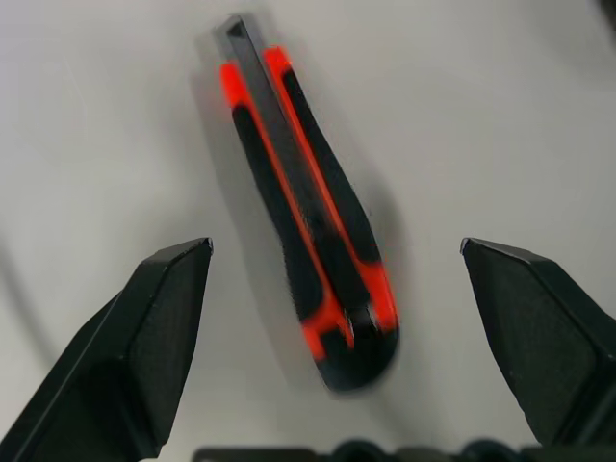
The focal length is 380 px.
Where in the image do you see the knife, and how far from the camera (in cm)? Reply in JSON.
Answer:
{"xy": [308, 250], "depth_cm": 14.4}

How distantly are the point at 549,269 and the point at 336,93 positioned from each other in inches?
4.85

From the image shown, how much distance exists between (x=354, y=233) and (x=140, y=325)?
0.315 feet

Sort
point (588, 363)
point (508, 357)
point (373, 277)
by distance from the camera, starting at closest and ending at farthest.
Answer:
point (588, 363) → point (508, 357) → point (373, 277)

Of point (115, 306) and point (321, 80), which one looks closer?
point (115, 306)

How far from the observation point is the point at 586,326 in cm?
6.2

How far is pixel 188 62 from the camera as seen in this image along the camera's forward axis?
0.16 m

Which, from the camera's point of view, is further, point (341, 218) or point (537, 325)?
point (341, 218)

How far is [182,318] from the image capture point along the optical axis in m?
0.08

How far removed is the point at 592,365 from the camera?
0.06 m

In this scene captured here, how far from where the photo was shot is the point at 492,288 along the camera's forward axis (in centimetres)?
9.1

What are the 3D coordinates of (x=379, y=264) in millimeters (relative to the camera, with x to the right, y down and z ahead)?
(27, 12, 145)

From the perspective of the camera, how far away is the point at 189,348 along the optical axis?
0.279 feet

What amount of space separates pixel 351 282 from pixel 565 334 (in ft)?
0.26

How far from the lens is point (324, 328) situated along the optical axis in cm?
13.7

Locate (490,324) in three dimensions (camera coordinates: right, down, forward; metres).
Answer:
(0.043, 0.022, 0.091)

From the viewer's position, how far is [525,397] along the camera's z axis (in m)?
0.08

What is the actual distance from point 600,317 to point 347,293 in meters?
0.08
